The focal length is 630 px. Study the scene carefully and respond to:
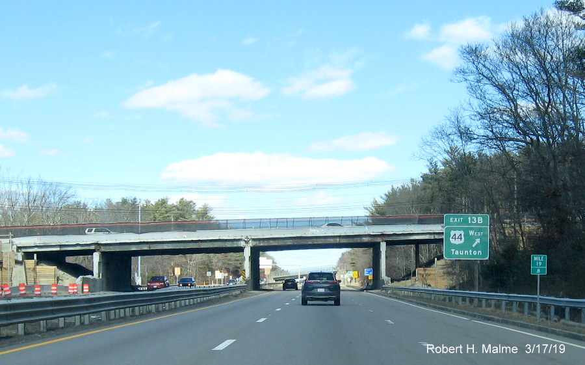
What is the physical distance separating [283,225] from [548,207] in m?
29.8

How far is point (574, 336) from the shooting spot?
15.6m

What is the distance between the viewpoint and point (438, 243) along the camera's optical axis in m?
68.6

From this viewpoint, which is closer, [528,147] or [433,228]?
[528,147]

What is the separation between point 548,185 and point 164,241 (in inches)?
1477

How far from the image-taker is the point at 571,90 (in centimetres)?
3841

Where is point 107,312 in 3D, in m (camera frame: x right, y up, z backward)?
(-6.15, -4.32, -20.81)

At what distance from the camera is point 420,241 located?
67.9 metres

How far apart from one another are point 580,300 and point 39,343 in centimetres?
1379

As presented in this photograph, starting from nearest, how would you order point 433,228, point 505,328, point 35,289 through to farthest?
point 505,328 < point 35,289 < point 433,228

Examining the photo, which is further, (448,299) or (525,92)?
(525,92)

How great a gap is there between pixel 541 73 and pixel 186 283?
4425cm

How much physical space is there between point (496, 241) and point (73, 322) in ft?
134

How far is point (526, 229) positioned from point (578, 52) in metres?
17.6

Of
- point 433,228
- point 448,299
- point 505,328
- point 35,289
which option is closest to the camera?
point 505,328

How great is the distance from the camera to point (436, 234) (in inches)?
2496

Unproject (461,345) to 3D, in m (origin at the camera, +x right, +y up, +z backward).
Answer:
(3.72, -3.57, -13.76)

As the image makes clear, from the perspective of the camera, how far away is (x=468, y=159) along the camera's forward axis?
59719mm

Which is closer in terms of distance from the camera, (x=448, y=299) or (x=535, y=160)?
(x=448, y=299)

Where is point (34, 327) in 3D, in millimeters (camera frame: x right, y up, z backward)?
(-7036, -3947, -17047)

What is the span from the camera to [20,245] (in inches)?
2436

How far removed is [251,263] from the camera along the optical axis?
67.1 meters

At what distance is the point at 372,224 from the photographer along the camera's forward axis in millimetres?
63812
